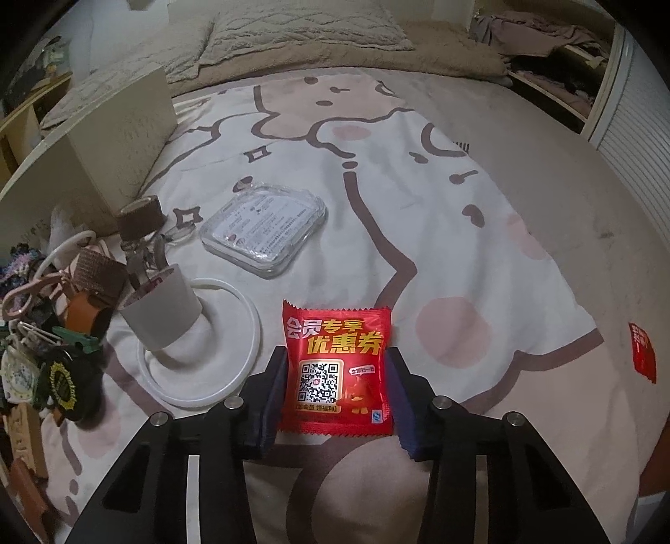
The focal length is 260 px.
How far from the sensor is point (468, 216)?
0.176 m

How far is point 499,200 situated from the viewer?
0.184 m

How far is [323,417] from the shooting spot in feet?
0.336

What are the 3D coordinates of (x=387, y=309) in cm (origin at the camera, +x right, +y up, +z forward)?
(2.6, -1.1, 13.4)

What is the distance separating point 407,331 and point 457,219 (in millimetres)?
100

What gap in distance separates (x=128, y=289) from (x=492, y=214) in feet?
0.926

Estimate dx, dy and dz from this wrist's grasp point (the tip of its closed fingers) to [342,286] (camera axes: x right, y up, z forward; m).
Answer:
(0.002, 0.037, 0.021)

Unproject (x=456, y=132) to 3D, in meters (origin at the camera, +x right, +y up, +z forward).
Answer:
(0.182, 0.239, 0.313)

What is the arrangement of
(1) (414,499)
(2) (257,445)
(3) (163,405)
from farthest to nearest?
(3) (163,405), (1) (414,499), (2) (257,445)

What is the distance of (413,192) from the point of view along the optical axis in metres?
0.196

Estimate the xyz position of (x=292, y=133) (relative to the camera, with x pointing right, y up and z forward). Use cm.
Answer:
(-5.1, 17.7, 25.6)

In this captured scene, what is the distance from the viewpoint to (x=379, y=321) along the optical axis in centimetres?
12.6

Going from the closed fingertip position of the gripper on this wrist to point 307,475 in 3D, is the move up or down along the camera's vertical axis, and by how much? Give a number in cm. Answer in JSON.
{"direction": "down", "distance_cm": 5.0}

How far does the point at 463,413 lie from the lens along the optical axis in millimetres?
68

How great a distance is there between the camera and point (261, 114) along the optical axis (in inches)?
11.54

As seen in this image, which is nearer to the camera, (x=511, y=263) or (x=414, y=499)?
(x=414, y=499)

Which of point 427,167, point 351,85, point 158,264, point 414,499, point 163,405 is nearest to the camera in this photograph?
point 414,499

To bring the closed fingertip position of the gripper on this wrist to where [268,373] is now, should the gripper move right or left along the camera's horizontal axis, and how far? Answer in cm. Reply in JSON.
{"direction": "left", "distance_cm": 2.7}

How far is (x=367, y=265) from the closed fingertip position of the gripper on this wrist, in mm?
61

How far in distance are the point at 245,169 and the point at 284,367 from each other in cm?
20.1

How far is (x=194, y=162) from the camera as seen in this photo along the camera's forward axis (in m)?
0.231

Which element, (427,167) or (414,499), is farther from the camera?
(427,167)

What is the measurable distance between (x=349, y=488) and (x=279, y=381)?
6.3 cm

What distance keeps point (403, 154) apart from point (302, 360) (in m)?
0.219

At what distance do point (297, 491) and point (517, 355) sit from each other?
0.140m

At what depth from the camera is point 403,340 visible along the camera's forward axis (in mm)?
133

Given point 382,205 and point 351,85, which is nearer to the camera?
point 382,205
